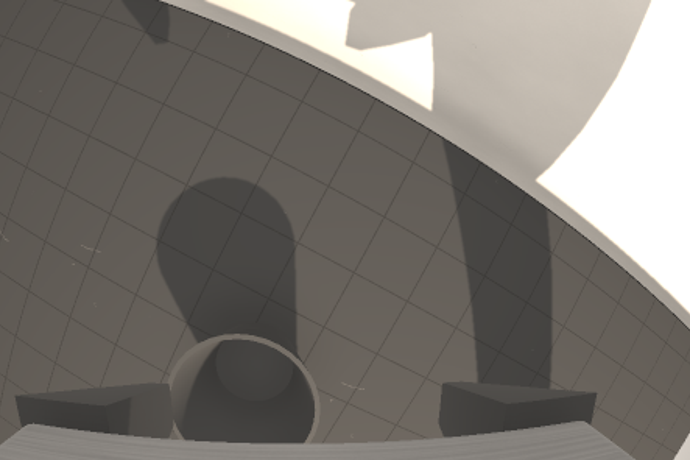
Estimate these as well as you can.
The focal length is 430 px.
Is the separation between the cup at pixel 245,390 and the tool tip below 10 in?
Yes.

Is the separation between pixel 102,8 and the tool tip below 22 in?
Yes.

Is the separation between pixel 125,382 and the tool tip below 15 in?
Yes.

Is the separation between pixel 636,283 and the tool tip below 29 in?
Yes.

